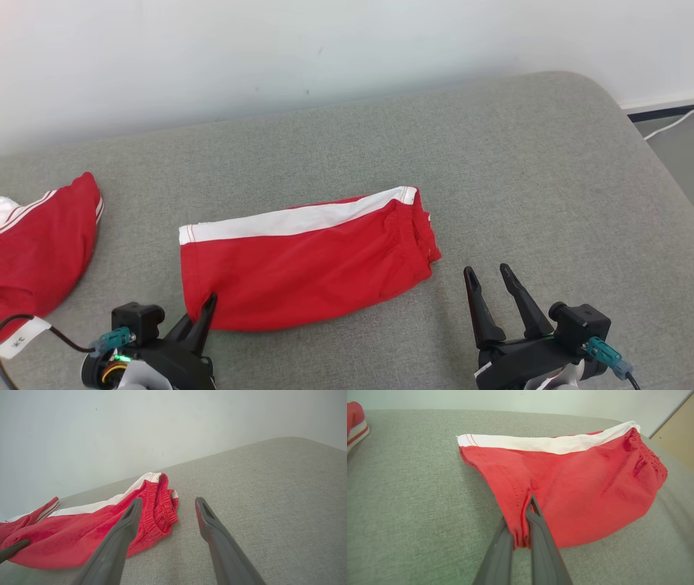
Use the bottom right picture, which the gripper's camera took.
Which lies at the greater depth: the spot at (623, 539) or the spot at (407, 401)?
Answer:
The spot at (407, 401).
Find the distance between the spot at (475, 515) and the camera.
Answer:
12.3 centimetres.
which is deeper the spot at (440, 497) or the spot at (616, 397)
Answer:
The spot at (616, 397).
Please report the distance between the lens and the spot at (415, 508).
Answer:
11.3 centimetres.
